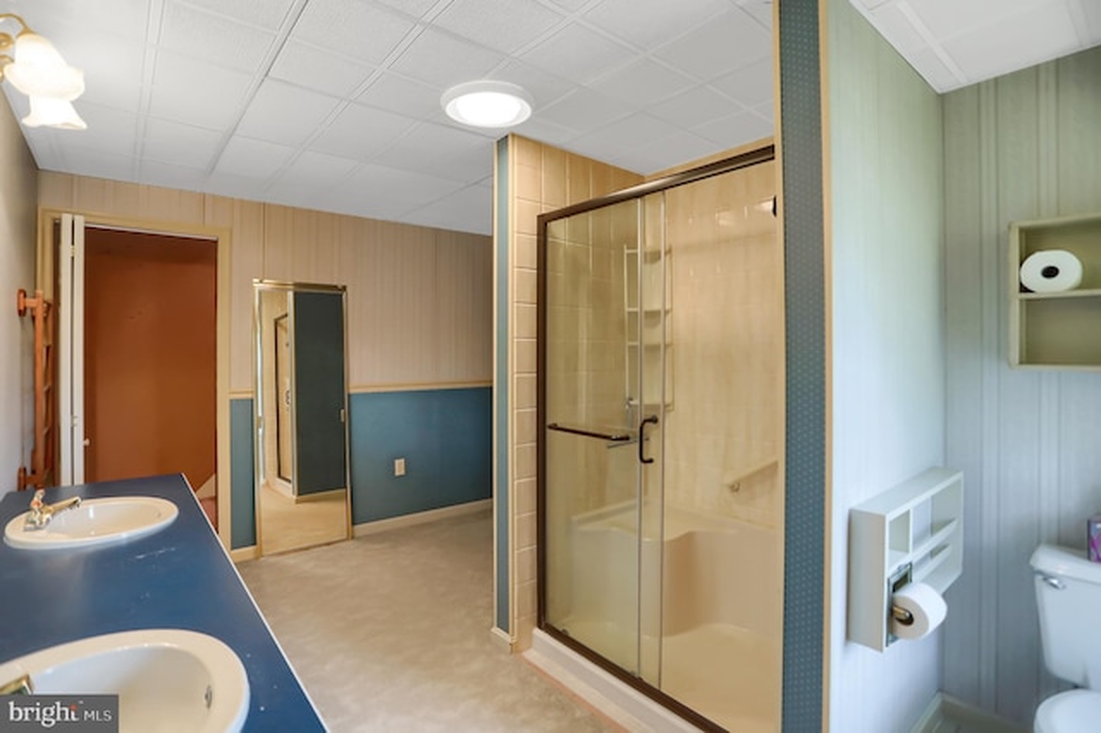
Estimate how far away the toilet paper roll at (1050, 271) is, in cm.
162.1
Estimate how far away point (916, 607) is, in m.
1.407
